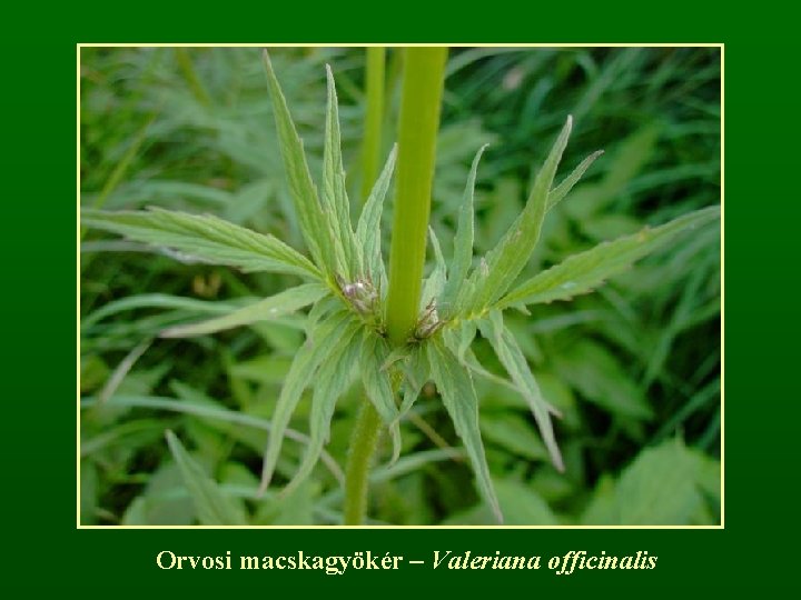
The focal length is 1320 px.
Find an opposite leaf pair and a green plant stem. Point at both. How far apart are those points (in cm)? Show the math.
Opposite leaf pair: at (363, 273), depth: about 31.3 cm
Green plant stem: at (403, 245), depth: about 29.3 cm
Difference in the image plane: about 1.1 cm
Depth difference = 31.3 - 29.3 = 2.0 cm
Straight-line distance = sqrt(difference in the image plane^2 + depth difference^2) = sqrt(1.1^2 + 2.0^2) = 2.3 cm
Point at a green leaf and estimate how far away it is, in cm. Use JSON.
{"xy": [204, 240], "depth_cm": 28.6}
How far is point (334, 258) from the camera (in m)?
0.300
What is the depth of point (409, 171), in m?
0.281
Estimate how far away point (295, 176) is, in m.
0.289
